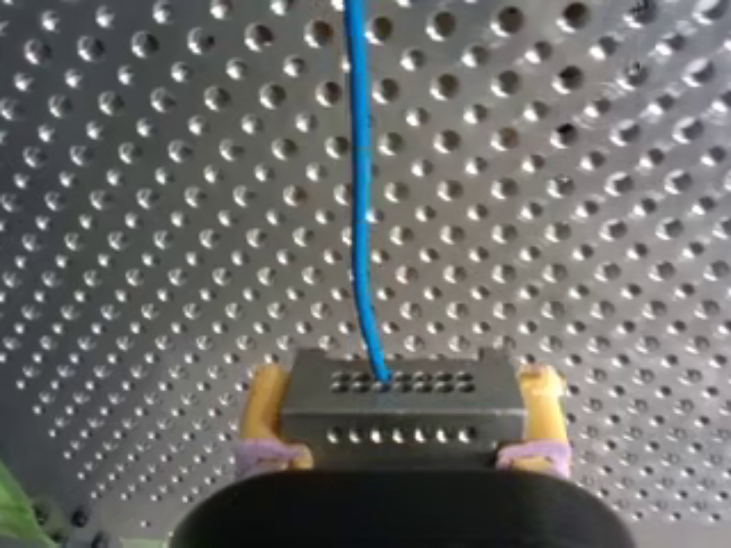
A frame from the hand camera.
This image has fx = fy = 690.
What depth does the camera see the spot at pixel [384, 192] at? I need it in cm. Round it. Maybe 26 cm.
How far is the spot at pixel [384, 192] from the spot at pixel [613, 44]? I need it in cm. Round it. Around 9 cm.
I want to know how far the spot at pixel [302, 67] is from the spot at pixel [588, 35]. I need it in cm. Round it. It comes to 9 cm.
